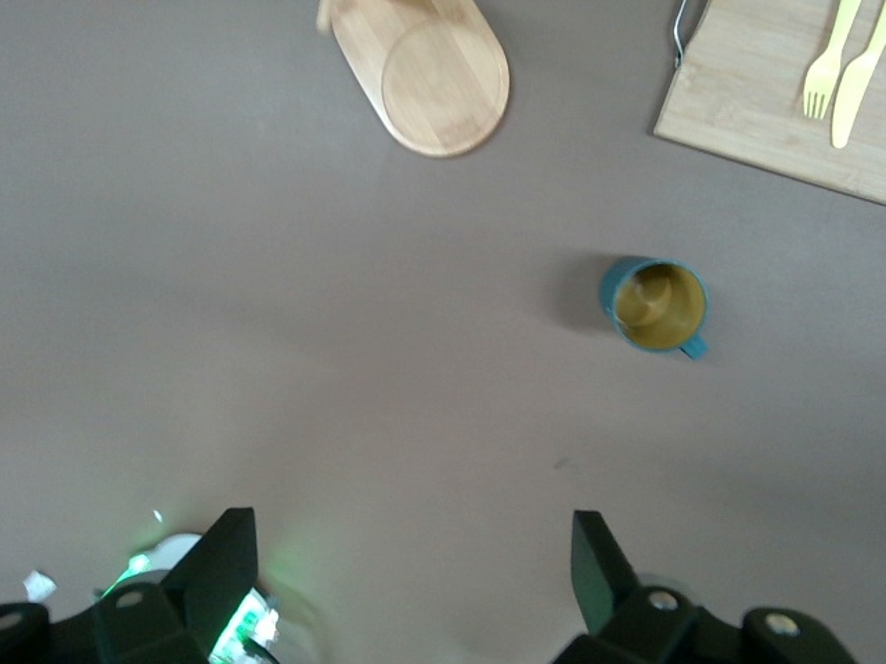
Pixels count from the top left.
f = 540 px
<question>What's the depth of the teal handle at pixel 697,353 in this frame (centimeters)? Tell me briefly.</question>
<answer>The camera sees the teal handle at pixel 697,353 at a depth of 55.2 centimeters.</answer>
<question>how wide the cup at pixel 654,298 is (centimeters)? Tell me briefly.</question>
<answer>Side to side, the width of the cup at pixel 654,298 is about 9.6 centimeters.</answer>
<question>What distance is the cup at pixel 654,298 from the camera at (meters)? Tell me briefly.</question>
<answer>In this image, the depth of the cup at pixel 654,298 is roughly 0.556 meters.</answer>
